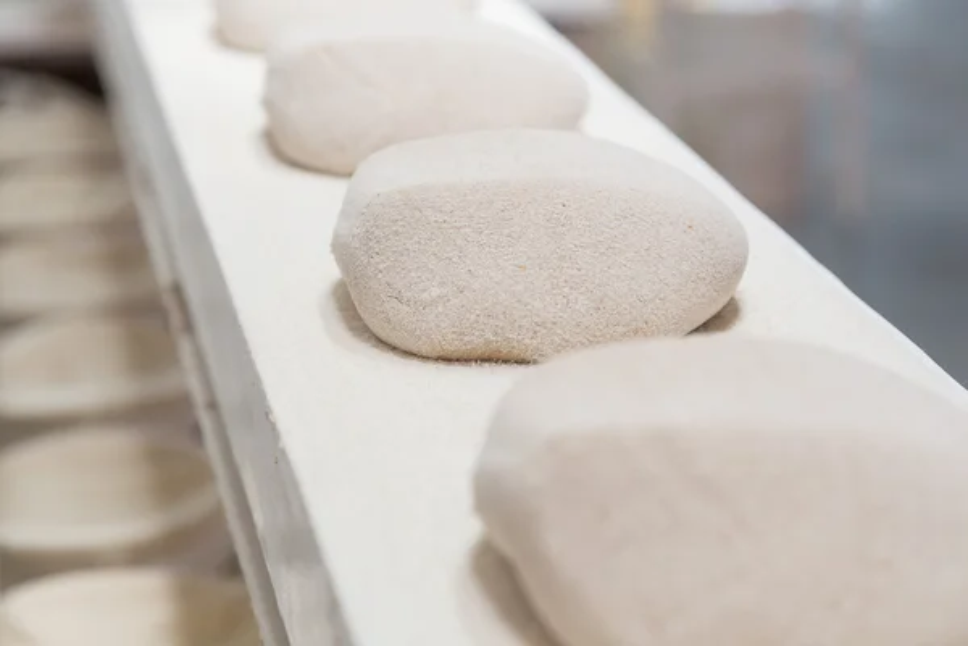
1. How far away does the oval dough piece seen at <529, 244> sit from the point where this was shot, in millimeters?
1065
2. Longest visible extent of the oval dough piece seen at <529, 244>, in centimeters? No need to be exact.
23
